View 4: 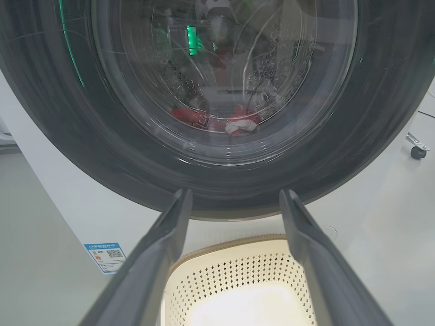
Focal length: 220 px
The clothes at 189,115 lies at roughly 14 inches from the camera.
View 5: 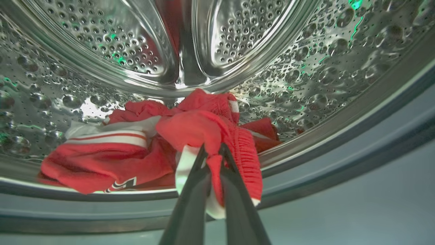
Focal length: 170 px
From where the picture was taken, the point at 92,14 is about 9 inches away.
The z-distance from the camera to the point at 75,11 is 9 inches.
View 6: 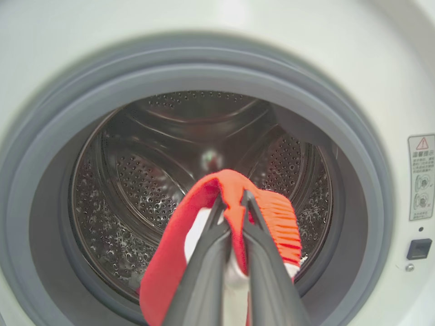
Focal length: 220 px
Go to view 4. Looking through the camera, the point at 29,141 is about 11 inches away.
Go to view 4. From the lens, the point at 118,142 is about 11 inches away.
